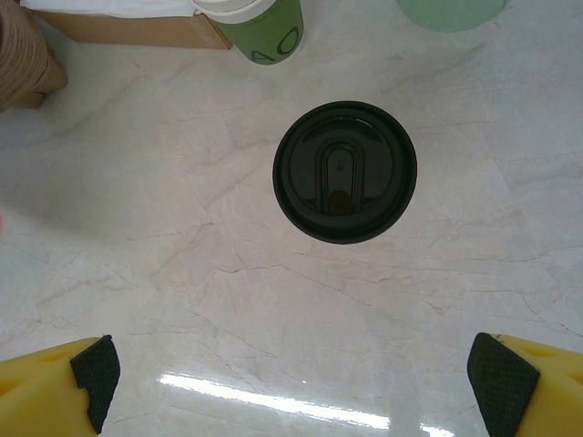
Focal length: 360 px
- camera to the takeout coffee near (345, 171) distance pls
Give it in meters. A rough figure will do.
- 0.21 m
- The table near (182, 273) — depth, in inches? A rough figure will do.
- 14 in
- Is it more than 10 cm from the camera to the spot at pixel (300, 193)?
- yes
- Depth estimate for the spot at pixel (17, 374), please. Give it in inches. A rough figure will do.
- 3 in
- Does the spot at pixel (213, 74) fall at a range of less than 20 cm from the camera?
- no
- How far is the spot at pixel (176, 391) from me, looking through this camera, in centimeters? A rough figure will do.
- 36 cm
